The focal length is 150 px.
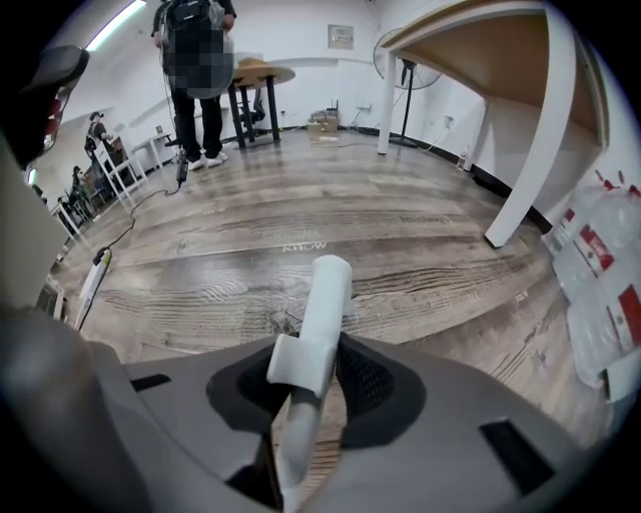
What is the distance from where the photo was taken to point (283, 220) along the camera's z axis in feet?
1.116

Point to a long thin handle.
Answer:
(322, 311)

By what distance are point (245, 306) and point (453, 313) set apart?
1.043ft

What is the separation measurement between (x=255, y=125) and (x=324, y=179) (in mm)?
3124

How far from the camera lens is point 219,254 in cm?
27.5

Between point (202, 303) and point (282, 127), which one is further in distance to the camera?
point (282, 127)

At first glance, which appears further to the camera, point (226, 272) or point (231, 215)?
point (231, 215)

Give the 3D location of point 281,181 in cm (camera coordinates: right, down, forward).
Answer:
(-13.6, -28.6, 50.6)

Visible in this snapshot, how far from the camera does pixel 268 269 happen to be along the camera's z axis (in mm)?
250

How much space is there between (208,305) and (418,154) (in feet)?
5.356

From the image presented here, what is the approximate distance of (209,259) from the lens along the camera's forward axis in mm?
269

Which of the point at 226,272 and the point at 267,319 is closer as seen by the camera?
the point at 267,319

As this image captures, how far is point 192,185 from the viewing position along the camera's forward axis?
60.9 centimetres

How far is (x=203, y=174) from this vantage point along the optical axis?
72.5 centimetres

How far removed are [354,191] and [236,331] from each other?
0.456 meters

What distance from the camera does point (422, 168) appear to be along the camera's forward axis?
0.694 m

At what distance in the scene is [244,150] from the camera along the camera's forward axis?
3.683ft

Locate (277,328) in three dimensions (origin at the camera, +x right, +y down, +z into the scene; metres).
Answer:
(-0.054, 0.089, 0.185)
